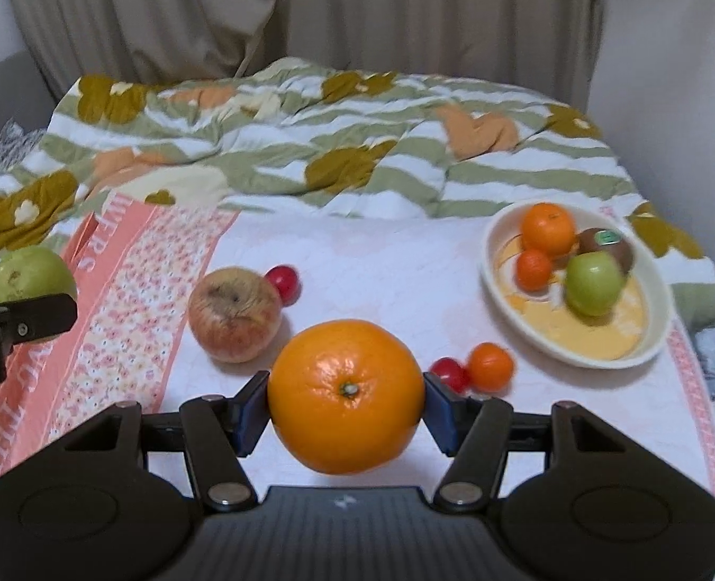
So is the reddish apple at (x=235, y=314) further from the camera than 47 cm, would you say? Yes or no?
no

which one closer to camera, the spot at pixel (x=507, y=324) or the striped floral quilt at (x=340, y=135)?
The spot at pixel (x=507, y=324) sits closer.

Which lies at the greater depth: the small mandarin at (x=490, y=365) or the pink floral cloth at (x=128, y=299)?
The pink floral cloth is farther.

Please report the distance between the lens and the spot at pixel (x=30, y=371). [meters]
It's roughly 0.279 m from the lens.

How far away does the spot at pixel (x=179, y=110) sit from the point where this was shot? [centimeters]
The depth is 90.0 cm.

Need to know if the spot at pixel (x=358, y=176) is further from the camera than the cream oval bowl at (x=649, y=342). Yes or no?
yes

